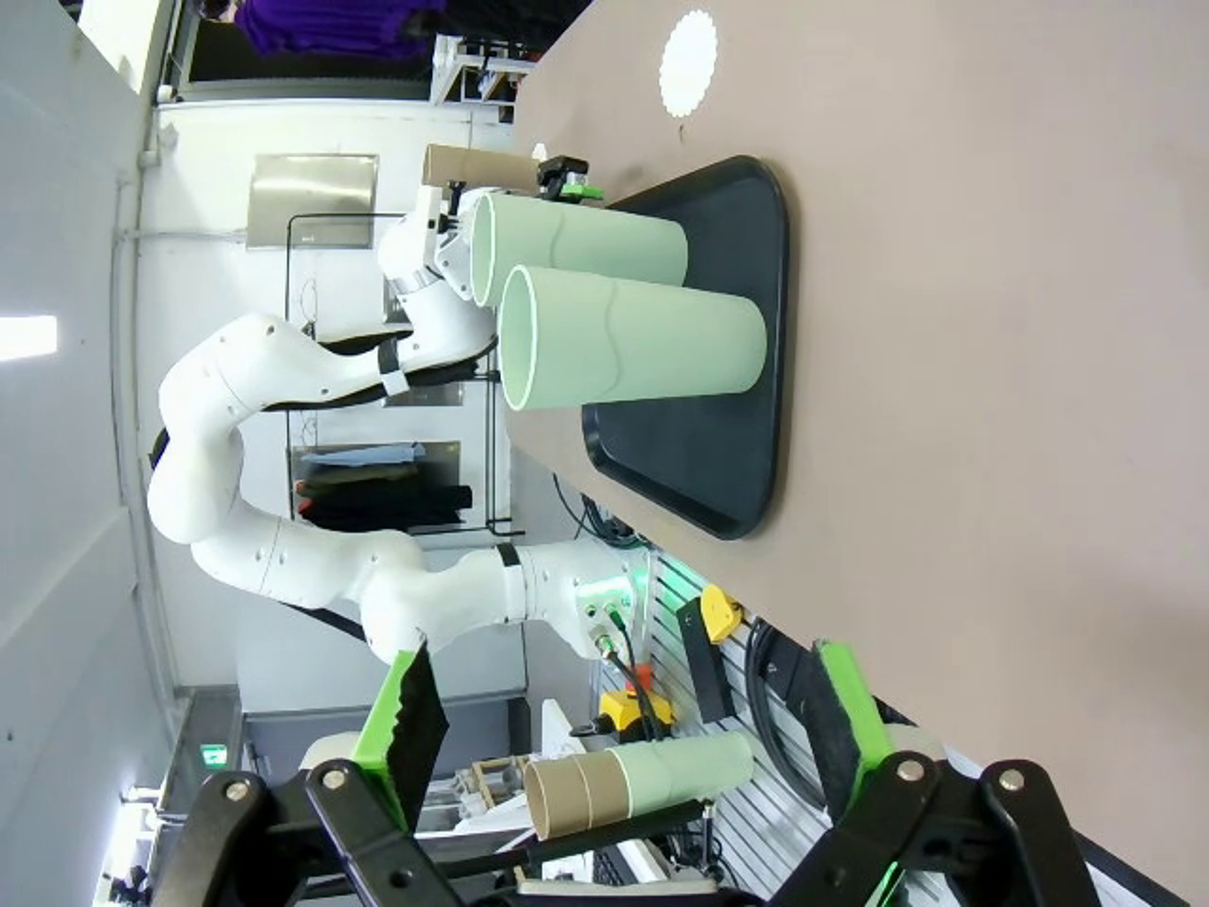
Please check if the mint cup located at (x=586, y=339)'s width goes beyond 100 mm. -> No
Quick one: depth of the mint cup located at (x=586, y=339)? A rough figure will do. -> 374 mm
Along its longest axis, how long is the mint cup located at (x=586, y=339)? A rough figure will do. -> 173 mm
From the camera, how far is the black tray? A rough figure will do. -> 520 mm
